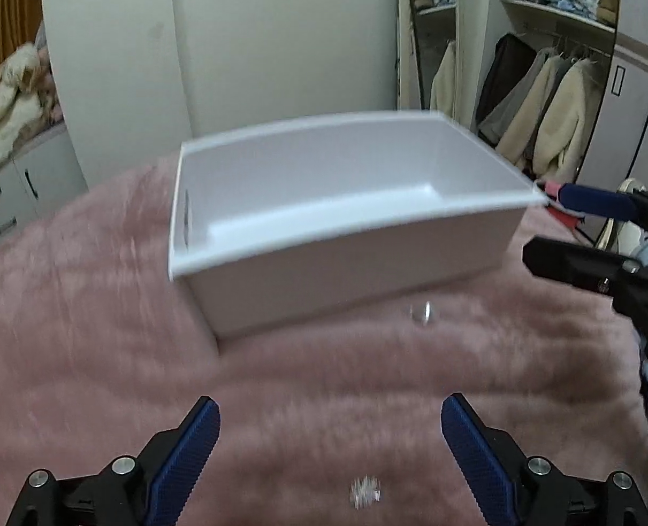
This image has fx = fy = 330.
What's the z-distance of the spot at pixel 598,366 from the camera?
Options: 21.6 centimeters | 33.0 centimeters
21.6 centimeters
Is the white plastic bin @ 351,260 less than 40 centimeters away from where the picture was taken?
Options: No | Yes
Yes
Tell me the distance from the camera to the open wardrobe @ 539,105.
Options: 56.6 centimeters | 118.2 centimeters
118.2 centimeters
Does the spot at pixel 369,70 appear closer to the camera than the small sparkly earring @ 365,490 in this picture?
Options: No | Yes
No
